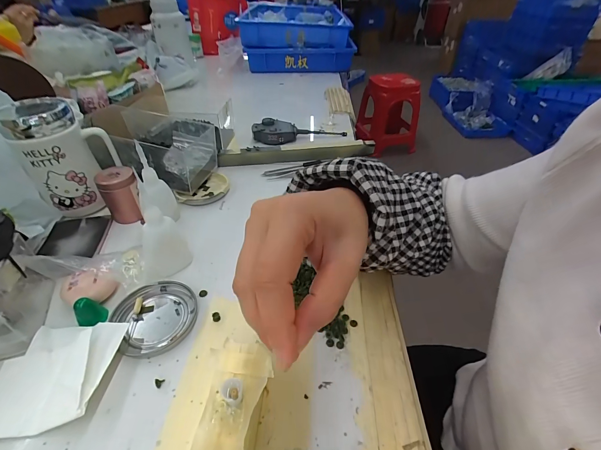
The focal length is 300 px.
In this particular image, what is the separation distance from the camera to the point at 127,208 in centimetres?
38.9

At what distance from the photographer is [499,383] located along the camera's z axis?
229 millimetres

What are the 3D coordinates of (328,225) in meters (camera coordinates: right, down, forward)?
(0.016, 0.000, 0.172)

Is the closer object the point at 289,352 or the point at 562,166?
the point at 289,352

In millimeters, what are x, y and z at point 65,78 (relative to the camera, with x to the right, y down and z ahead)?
(-395, -246, 499)

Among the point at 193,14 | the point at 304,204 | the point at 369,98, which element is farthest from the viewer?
the point at 369,98

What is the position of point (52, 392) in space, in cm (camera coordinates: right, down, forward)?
(-19.3, 13.0, 23.0)

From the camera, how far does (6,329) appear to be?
0.245 m

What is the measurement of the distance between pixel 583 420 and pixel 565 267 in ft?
0.304

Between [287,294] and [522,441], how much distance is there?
0.648 ft

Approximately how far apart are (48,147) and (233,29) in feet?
3.353

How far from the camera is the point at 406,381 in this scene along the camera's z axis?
0.248 meters

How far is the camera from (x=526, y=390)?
0.671ft

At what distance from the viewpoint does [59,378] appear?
0.235m

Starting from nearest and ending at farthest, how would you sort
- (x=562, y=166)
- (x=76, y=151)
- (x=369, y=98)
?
1. (x=562, y=166)
2. (x=76, y=151)
3. (x=369, y=98)

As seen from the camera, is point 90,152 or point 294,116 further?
point 294,116

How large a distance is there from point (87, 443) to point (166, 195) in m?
0.264

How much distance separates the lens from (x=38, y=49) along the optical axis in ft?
2.133

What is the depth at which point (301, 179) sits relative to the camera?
0.240m

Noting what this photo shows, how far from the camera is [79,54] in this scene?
0.597 metres

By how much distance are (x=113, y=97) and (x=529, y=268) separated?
651 mm

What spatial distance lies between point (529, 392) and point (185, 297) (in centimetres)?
30.1

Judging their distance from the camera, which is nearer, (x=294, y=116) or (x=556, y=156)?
(x=556, y=156)
